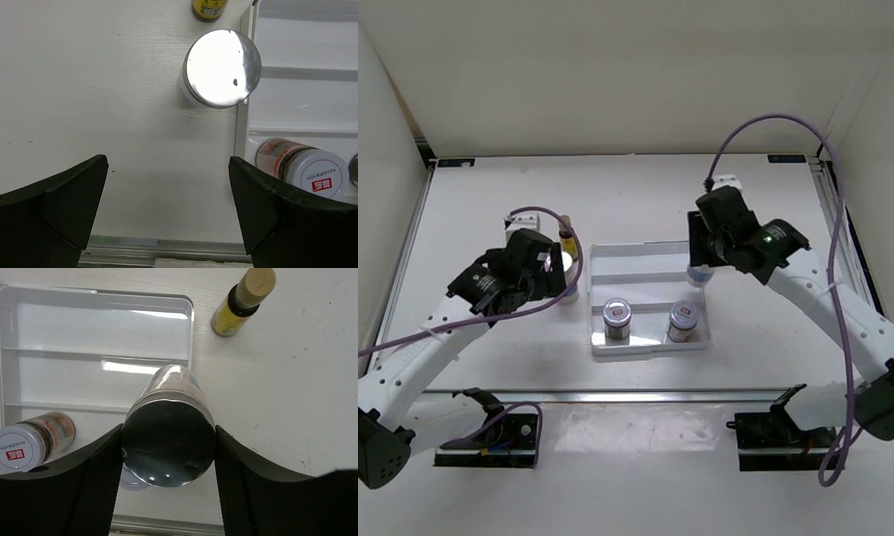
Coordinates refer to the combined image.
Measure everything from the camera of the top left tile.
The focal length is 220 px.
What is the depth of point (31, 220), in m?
0.073
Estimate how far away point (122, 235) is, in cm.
33.1
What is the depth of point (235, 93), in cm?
16.5
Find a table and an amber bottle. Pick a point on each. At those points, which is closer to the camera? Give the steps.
Table: at (84, 84), depth ~ 30.2 cm
Amber bottle: at (209, 8), depth ~ 25.9 cm
Comparison: 25.9 < 30.2
Answer: amber bottle
